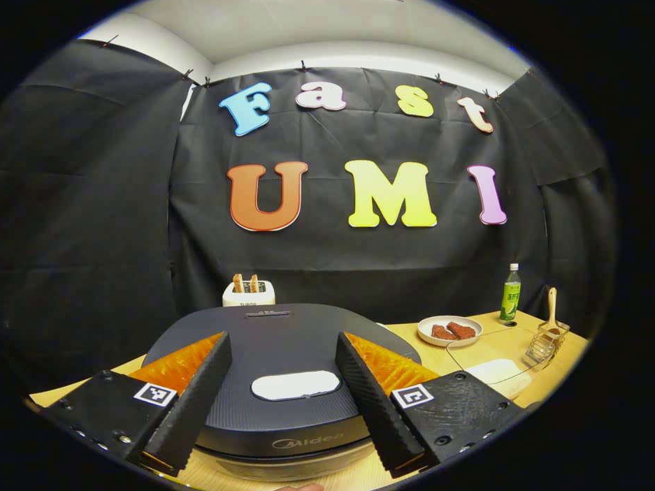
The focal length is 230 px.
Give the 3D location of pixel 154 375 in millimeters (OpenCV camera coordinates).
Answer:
(-79, 71, 63)

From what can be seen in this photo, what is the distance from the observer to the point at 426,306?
31.89 inches

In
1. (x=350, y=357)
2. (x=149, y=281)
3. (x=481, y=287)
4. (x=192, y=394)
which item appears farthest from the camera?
(x=481, y=287)

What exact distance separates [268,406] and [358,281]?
2.432 ft

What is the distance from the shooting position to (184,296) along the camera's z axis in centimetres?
78.7

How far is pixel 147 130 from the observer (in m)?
0.603

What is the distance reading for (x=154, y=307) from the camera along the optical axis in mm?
660

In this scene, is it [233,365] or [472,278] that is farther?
[472,278]

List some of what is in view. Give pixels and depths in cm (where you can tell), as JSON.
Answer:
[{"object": "pale oval button", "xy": [295, 384], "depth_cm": 10.7}, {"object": "white toaster", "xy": [247, 297], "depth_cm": 46.6}, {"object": "wooden spoon", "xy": [551, 311]}, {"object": "green bottle", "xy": [509, 294]}, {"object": "wire chopstick holder", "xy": [542, 346]}, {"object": "dark rice cooker", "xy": [281, 343], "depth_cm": 15.7}]

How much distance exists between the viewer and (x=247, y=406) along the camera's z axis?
82mm

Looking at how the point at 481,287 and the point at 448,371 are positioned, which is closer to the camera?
the point at 448,371

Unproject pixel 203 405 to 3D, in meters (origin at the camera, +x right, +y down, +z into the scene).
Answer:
(-0.053, 0.085, 0.065)

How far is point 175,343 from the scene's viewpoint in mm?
134

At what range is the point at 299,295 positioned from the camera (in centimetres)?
80.6

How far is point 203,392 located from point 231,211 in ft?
2.763

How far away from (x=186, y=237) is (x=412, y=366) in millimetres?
945

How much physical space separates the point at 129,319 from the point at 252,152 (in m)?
0.938

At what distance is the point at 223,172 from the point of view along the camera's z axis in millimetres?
827
